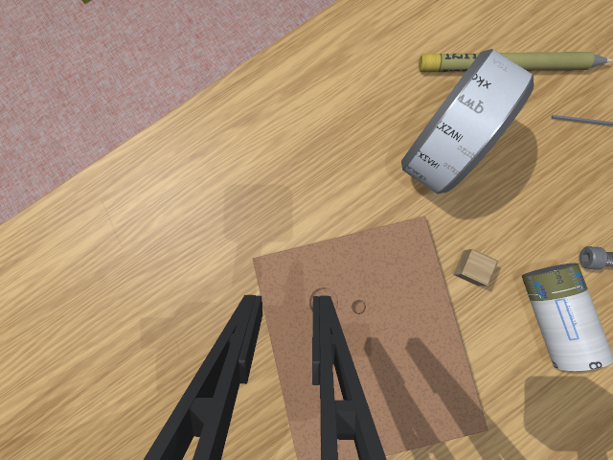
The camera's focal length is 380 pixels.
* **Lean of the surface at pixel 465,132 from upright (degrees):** 58
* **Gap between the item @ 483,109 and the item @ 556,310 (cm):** 7.6
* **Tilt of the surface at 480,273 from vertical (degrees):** 89
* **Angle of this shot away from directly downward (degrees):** 8
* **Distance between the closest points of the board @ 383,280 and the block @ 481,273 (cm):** 0.9
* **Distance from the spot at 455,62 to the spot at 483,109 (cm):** 10.2
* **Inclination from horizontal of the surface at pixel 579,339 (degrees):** 21
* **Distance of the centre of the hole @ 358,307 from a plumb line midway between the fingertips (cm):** 4.0
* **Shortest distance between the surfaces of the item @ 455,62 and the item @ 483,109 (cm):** 2.5
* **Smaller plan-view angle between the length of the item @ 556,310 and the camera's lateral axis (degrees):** 75
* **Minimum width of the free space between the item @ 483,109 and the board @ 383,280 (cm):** 1.9
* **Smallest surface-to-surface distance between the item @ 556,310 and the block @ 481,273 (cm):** 2.0
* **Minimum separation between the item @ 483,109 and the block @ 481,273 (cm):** 4.2
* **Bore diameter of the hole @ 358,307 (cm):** 1.0
